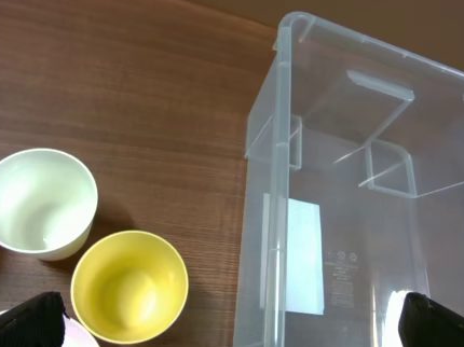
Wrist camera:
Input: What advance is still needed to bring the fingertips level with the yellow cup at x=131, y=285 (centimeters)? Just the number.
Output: 16.7
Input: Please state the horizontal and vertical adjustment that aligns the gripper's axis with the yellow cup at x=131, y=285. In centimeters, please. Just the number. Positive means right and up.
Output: -9.1, -14.1
